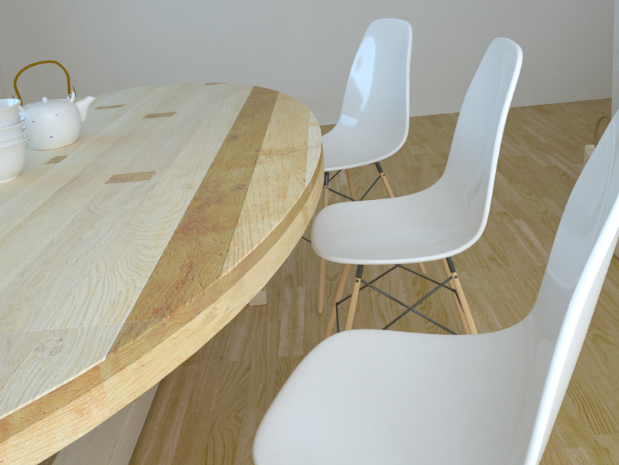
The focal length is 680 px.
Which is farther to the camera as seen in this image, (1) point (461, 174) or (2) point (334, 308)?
(2) point (334, 308)

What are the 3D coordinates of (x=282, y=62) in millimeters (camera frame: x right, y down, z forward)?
(-192, -1203, 4724)

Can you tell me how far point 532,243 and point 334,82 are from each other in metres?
2.53

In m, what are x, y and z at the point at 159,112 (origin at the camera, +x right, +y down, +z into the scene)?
(-0.45, -0.35, 2.00)

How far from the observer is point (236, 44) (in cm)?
468

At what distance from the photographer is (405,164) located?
376cm

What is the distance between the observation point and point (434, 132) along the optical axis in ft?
14.3

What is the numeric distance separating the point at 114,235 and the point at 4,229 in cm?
22

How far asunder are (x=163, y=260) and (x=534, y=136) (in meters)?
3.50

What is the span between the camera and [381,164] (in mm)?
3814

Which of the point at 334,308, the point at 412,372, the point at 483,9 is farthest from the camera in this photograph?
the point at 483,9

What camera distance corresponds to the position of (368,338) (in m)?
1.19

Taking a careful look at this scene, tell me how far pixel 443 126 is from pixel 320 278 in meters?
2.52

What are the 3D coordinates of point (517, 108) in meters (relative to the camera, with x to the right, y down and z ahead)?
(1.50, -0.89, 4.77)

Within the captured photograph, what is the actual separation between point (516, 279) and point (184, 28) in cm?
321

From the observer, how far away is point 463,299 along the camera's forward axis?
1.58 metres

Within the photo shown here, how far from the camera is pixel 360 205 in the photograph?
1829mm

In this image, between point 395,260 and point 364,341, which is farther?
point 395,260

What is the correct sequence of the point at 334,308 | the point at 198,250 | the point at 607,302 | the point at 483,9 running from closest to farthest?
1. the point at 198,250
2. the point at 334,308
3. the point at 607,302
4. the point at 483,9

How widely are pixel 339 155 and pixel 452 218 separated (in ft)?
2.64

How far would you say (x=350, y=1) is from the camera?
4.56 m

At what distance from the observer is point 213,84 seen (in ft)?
7.95
